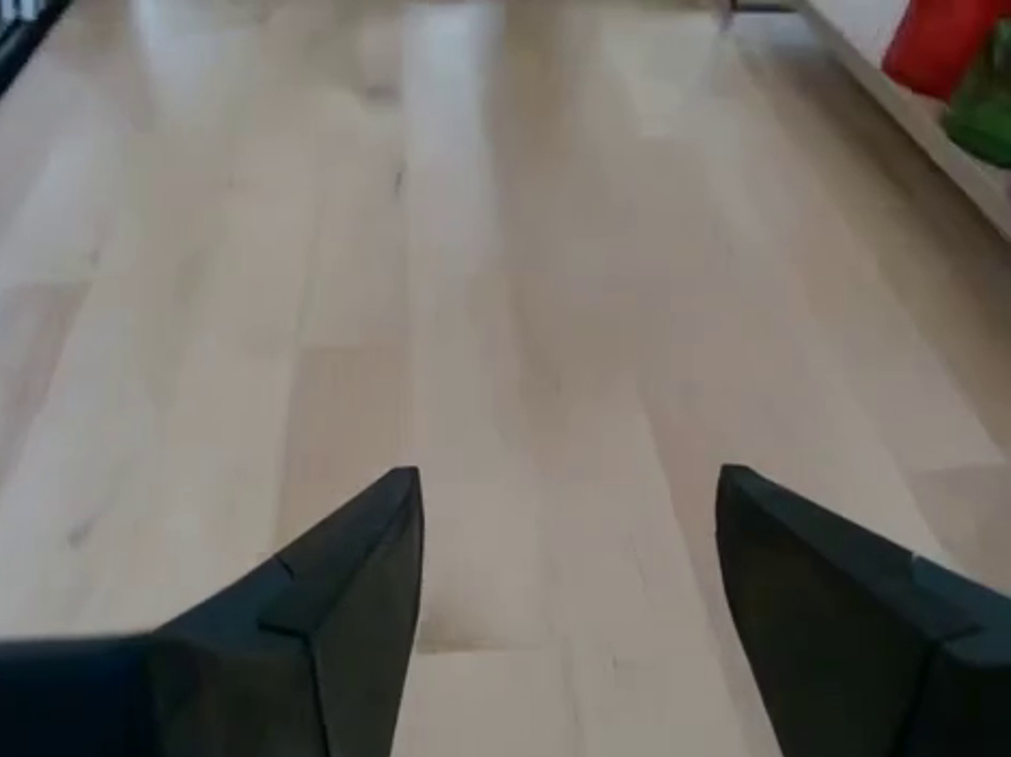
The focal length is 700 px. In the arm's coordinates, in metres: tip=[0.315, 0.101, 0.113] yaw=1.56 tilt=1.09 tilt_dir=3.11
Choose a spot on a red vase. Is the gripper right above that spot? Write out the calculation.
Red vase: pixel (940, 50)
Spot straight below the gripper: (526, 740)
Offset right in the image ≈ 0.224 m
Offset up in the image ≈ 0.320 m
Image right, in the arm's axes = (cos(yaw), sin(yaw)) = (cos(1.56), sin(1.56)) = (0.011, 1.000)
Image up, in the arm's axes = (-sin(yaw), cos(yaw)) = (-1.000, 0.011)
Move = offset right * image right + offset up * image up = 0.224 * (0.011, 1.000) + 0.320 * (-1.000, 0.011) = (-0.318, 0.228) m
Target = tip + move = (0.315, 0.101) + (-0.318, 0.228) = (-0.003, 0.329) m
Distance to move = sqrt((-0.318)^2 + 0.228^2) = 0.391 m
Lined up (within 0.02 m)? 0.391 >= 0.02, so no
